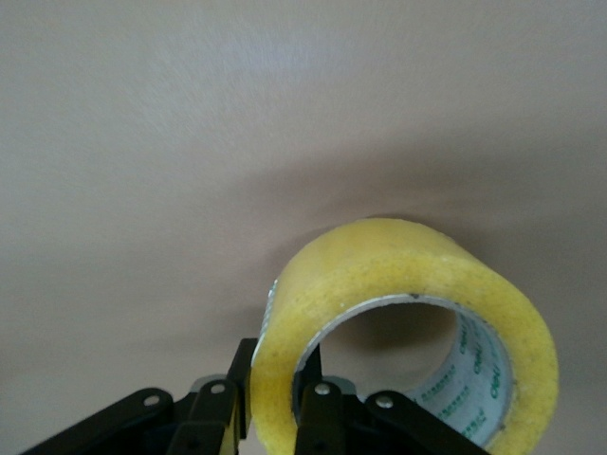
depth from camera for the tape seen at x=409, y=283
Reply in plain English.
Its depth is about 12.1 cm.
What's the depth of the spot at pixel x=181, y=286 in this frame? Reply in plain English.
It's 21.0 cm away.
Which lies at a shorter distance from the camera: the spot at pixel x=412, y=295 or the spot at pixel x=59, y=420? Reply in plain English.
The spot at pixel x=412, y=295, it seems.
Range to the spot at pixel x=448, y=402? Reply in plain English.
It's 16.6 cm away.
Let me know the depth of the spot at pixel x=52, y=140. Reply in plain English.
It's roughly 19.5 cm from the lens.
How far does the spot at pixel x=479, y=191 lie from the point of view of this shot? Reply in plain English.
Depth: 18.2 cm.
